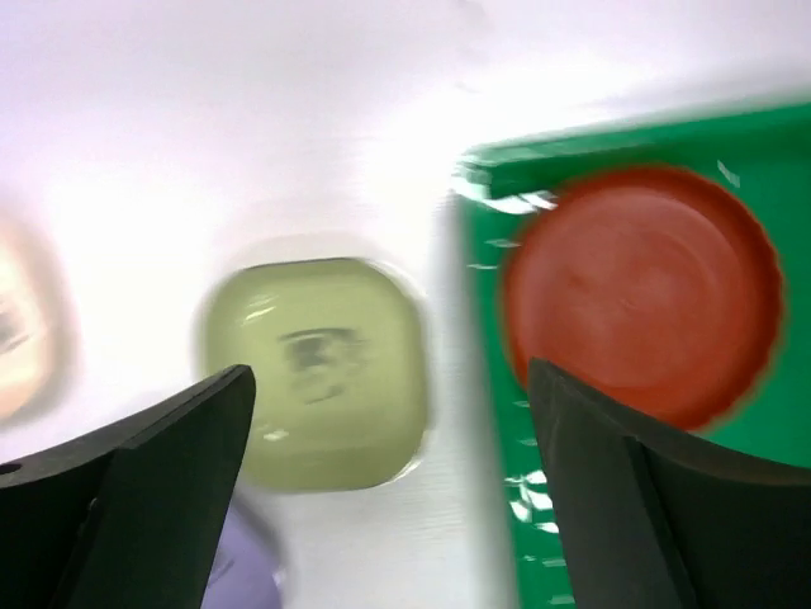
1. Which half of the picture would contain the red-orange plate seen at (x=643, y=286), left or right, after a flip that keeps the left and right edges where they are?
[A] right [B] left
[A] right
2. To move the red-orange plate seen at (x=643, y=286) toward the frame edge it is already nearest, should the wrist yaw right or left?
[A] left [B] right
[A] left
